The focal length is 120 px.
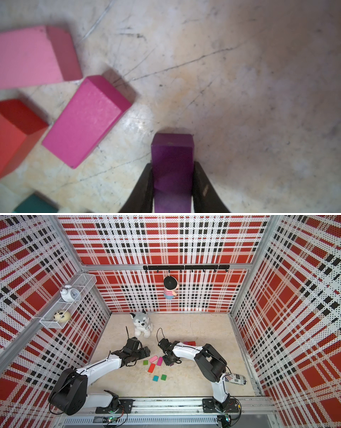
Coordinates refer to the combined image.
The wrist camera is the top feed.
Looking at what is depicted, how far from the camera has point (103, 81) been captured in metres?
0.081

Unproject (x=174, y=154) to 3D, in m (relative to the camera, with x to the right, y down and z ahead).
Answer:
(0.002, 0.031, 0.080)

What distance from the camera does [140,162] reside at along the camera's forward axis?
10.1 centimetres

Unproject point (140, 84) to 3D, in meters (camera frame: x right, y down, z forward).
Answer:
(-0.022, -0.013, 0.085)

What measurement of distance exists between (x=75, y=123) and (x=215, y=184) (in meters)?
0.116

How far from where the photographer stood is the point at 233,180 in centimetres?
10.0

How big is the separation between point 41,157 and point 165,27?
14.3cm

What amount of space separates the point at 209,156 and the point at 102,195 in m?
0.104

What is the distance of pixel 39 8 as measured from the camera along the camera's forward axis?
76mm

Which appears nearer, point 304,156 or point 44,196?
point 304,156

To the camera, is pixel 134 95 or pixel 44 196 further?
pixel 44 196

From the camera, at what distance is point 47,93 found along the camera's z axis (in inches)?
3.51

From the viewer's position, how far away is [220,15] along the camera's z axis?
72 millimetres

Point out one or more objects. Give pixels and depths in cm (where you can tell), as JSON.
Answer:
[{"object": "magenta block", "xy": [86, 119], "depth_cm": 7.8}, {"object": "pink block", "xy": [27, 57]}, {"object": "red-orange block", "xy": [12, 136]}, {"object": "purple block", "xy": [172, 156], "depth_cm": 8.0}]

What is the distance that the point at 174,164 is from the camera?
3.20 inches

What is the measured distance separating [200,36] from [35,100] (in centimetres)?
12.9

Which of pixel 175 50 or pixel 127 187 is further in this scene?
pixel 127 187

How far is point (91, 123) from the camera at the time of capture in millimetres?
79
